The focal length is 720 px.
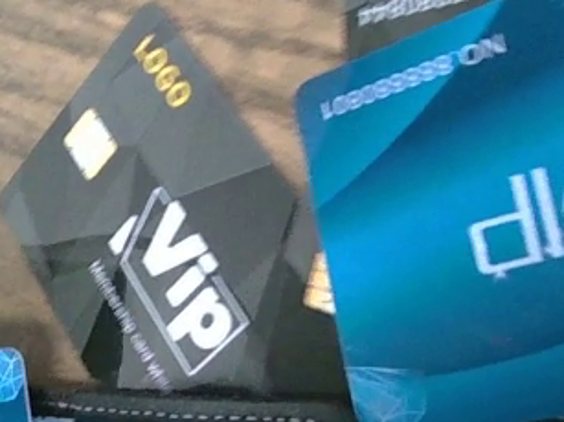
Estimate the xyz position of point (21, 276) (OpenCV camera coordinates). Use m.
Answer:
(-0.052, 0.013, 0.144)

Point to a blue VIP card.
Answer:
(546, 266)

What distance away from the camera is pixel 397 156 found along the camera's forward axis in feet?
0.332

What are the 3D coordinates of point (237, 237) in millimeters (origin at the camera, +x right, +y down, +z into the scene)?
(-7, 4, 116)

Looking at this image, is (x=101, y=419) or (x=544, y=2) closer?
(x=544, y=2)

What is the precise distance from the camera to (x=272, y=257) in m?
0.112

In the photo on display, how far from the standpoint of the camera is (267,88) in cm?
11.6

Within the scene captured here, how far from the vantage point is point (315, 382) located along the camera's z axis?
10.6cm

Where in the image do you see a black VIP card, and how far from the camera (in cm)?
(151,248), 12.6 cm

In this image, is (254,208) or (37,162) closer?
(254,208)

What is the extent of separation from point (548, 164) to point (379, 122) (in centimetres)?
2.5

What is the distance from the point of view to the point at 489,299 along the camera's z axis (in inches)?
3.63

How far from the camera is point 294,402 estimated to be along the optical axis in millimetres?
106

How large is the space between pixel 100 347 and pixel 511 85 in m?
0.084

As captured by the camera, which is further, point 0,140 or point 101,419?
point 0,140

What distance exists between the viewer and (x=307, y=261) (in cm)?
10.9

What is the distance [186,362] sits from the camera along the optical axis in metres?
0.120

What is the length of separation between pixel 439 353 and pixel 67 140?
8.3 centimetres

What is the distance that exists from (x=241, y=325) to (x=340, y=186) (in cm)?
2.8
